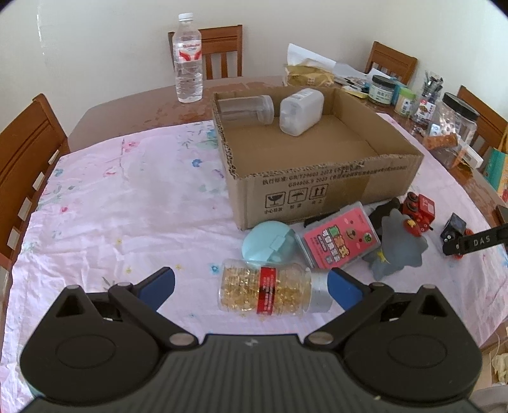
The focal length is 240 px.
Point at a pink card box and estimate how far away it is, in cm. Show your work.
Pixel: (339, 239)
Edges: (327, 217), (349, 262)
Apparent span = sqrt((349 - 327)^2 + (262 - 217)^2) = 50 px
Real span: about 5.0 cm
Depth = focal length * real span / apparent span = 240 * 5.0 / 50 = 24.0 cm
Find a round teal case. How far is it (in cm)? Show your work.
Pixel: (268, 243)
Edges: (241, 246), (296, 240)
Apparent span = sqrt((296 - 241)^2 + (246 - 240)^2) = 55 px
Real span: about 5.3 cm
Depth = focal length * real span / apparent span = 240 * 5.3 / 55 = 23.1 cm
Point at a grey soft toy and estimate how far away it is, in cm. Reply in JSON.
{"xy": [398, 248], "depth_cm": 18.4}
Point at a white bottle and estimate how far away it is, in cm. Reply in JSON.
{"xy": [302, 111], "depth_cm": 33.0}
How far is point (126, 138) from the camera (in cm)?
38.6
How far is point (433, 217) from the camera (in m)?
0.24
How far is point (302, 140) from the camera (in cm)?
35.6
